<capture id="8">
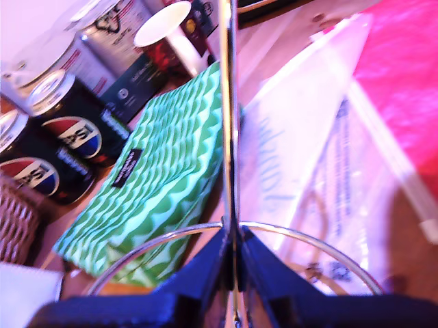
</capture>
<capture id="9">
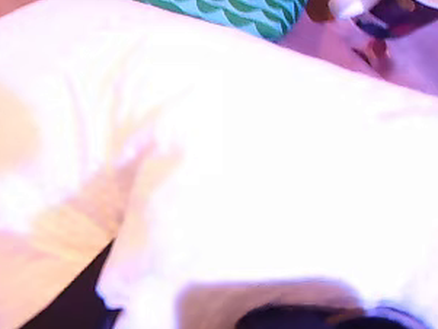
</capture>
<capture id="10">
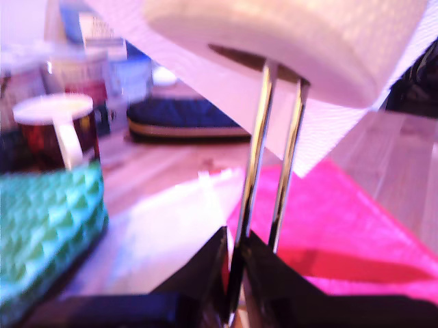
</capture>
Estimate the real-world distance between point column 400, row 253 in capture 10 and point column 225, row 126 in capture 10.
The distance of point column 400, row 253 in capture 10 from point column 225, row 126 in capture 10 is about 26.1 cm.
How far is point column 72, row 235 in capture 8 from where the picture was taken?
The camera is separated from point column 72, row 235 in capture 8 by 30.2 cm.
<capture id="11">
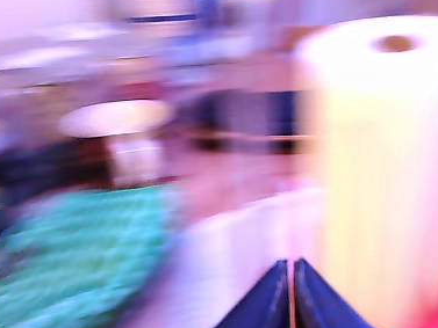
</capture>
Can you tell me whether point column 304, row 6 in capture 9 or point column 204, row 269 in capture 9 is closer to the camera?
Of point column 304, row 6 in capture 9 and point column 204, row 269 in capture 9, nearest the camera position is point column 204, row 269 in capture 9.
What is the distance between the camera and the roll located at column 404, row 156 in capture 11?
The roll located at column 404, row 156 in capture 11 sits 29.7 cm from the camera.
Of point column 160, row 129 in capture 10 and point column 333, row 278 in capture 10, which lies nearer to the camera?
Between point column 160, row 129 in capture 10 and point column 333, row 278 in capture 10, the one that comes first in depth is point column 333, row 278 in capture 10.
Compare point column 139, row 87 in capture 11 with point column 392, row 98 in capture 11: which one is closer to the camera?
Of point column 139, row 87 in capture 11 and point column 392, row 98 in capture 11, the shallower in depth is point column 392, row 98 in capture 11.
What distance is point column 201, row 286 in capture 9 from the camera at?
The depth of point column 201, row 286 in capture 9 is 8.7 cm.
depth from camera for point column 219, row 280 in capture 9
The depth of point column 219, row 280 in capture 9 is 8.7 cm.
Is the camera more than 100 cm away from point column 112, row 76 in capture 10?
No
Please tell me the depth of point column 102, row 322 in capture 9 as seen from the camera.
From the lens, point column 102, row 322 in capture 9 is about 9.3 cm away.
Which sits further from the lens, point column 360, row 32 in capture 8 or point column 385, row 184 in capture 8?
For point column 385, row 184 in capture 8 versus point column 360, row 32 in capture 8, the deeper object is point column 360, row 32 in capture 8.
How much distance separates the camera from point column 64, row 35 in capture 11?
The image puts point column 64, row 35 in capture 11 at a depth of 66.9 cm.
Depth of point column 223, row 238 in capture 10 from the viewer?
The distance from the camera to point column 223, row 238 in capture 10 is 11.6 cm.
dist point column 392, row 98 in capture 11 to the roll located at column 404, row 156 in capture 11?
A string stretched from point column 392, row 98 in capture 11 to the roll located at column 404, row 156 in capture 11 would measure 4.1 cm.
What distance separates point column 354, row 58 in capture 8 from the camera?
The distance from the camera to point column 354, row 58 in capture 8 comes out to 29.0 cm.
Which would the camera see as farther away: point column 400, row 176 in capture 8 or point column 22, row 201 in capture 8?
Looking at point column 400, row 176 in capture 8 and point column 22, row 201 in capture 8, the one further back is point column 22, row 201 in capture 8.
